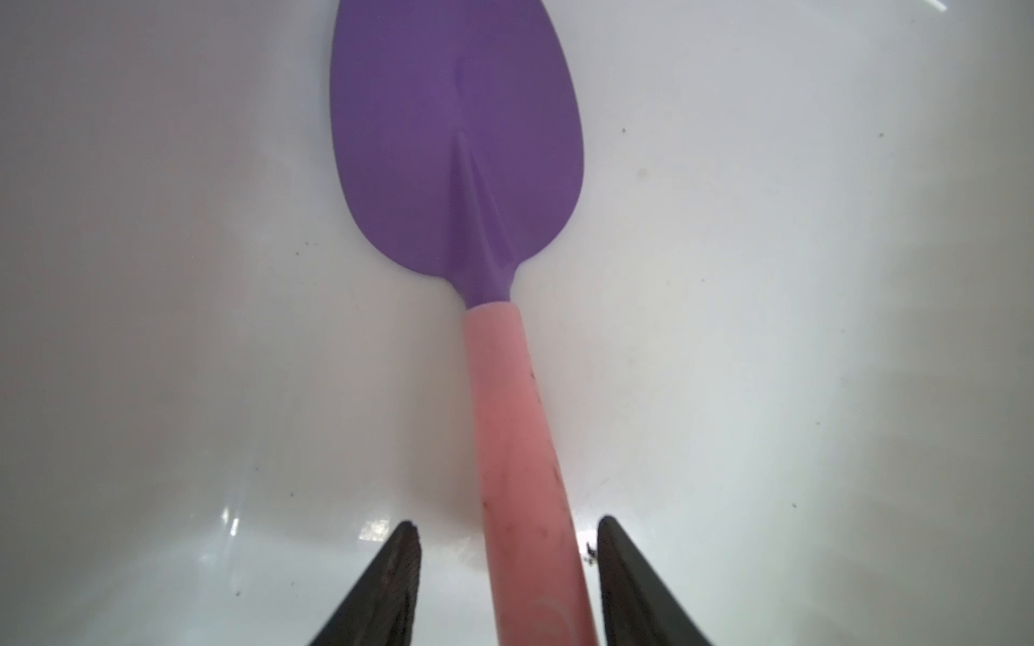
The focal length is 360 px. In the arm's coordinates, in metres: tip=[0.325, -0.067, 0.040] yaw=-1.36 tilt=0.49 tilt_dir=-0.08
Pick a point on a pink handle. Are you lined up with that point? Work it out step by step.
Pink handle: pixel (540, 595)
Where the gripper would land: (508, 535)
Error right in the picture ~ 0.003 m
Error up in the picture ~ 0.003 m
Picture right, in the arm's axes = (cos(yaw), sin(yaw)) = (cos(-1.36), sin(-1.36)) = (0.209, -0.978)
Picture up, in the arm's axes = (-sin(yaw), cos(yaw)) = (0.978, 0.209)
Move = error right * picture right + error up * picture up = 0.003 * (0.209, -0.978) + 0.003 * (0.978, 0.209) = (0.004, -0.002) m
Target = tip + move = (0.325, -0.067) + (0.004, -0.002) = (0.329, -0.069) m
Length of the move = sqrt(0.004**2 + (-0.002)**2) = 0.004 m
Lined up (within 0.02 m)? 0.004 < 0.02, so yes
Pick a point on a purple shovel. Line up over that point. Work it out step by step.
Purple shovel: pixel (458, 126)
Where the gripper would land: (508, 535)
Error right in the picture ~ -0.013 m
Error up in the picture ~ 0.107 m
Picture right, in the arm's axes = (cos(yaw), sin(yaw)) = (cos(-1.36), sin(-1.36)) = (0.209, -0.978)
Picture up, in the arm's axes = (-sin(yaw), cos(yaw)) = (0.978, 0.209)
Move = error right * picture right + error up * picture up = -0.013 * (0.209, -0.978) + 0.107 * (0.978, 0.209) = (0.102, 0.035) m
Target = tip + move = (0.325, -0.067) + (0.102, 0.035) = (0.427, -0.032) m
Length of the move = sqrt(0.102**2 + 0.035**2) = 0.108 m
Lined up to begin with (within 0.02 m)? 0.108 >= 0.02, so no
